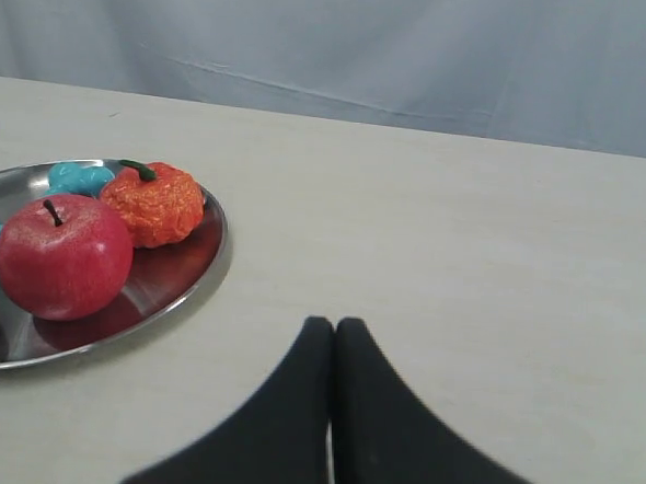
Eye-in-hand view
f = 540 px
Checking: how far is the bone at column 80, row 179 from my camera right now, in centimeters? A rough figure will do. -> 48
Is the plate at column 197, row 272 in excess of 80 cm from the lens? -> no
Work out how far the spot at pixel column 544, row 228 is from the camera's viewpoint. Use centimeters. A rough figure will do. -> 50
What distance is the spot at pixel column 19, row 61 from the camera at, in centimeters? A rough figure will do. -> 106
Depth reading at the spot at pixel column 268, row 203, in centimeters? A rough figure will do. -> 51
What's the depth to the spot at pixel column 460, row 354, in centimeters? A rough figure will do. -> 37
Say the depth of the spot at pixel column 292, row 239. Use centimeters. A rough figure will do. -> 47
